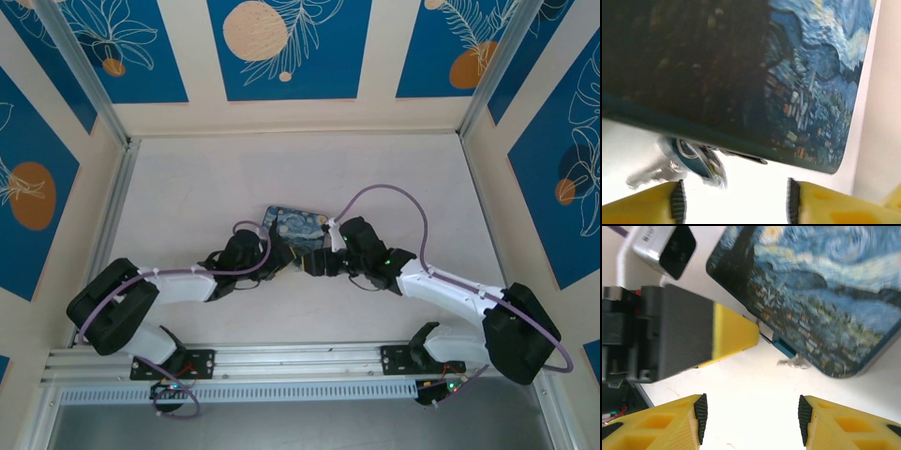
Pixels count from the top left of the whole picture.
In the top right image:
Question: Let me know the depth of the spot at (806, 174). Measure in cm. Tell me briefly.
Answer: From the lens, the spot at (806, 174) is about 34.8 cm away.

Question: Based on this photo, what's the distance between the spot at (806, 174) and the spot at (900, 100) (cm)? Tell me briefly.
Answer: The straight-line distance between the spot at (806, 174) and the spot at (900, 100) is 39.5 cm.

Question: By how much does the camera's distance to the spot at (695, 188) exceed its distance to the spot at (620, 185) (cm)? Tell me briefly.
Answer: In this image, the spot at (695, 188) is behind the spot at (620, 185) by roughly 4.6 cm.

